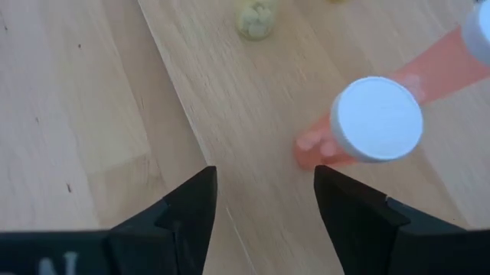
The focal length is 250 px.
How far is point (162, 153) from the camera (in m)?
0.162
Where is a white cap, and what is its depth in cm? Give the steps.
Position in the image: (377, 119)
Endpoints: (336, 140), (415, 101)
Size in pixels = sqrt((415 - 336)**2 + (140 - 101)**2) = 88 px
True size ~ 2.6 cm
Distance from the camera = focal length * true size / size in pixels = 250 * 2.6 / 88 = 7.4 cm
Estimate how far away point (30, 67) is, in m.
0.175
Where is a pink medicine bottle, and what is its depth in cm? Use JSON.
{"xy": [368, 132], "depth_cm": 6.8}
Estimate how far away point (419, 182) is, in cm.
12.6
